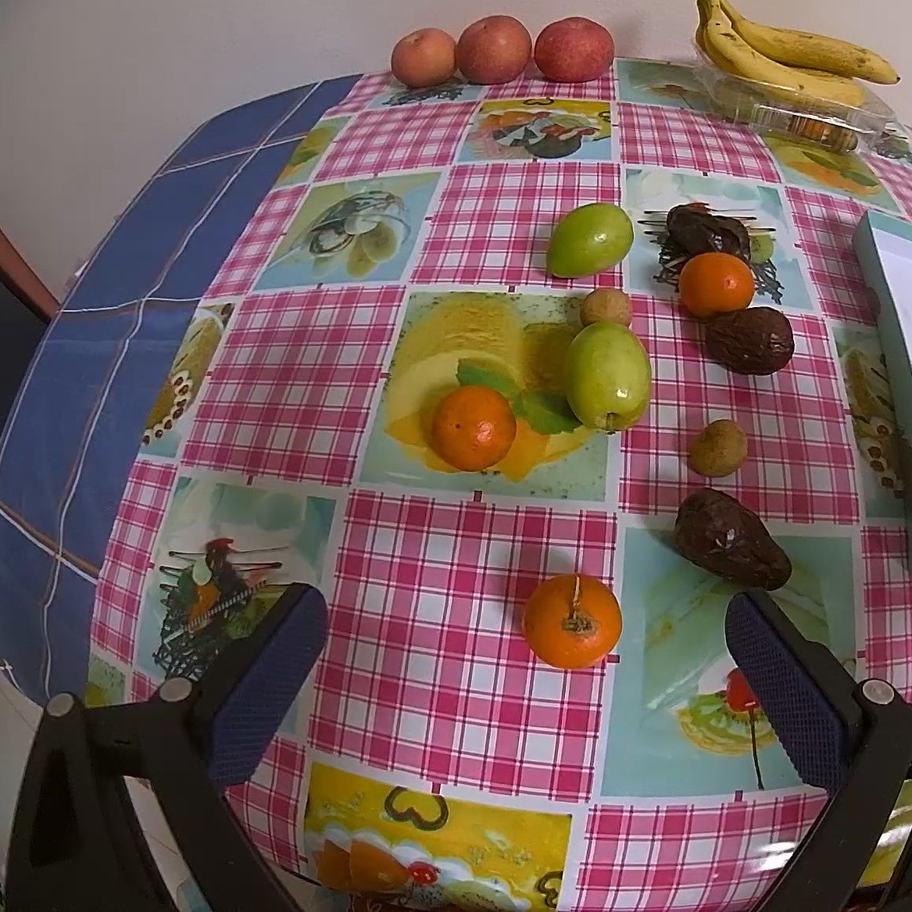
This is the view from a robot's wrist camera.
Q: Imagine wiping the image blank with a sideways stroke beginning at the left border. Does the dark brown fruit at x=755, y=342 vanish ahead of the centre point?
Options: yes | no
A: no
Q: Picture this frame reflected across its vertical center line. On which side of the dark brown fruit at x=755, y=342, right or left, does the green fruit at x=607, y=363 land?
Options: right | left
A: right
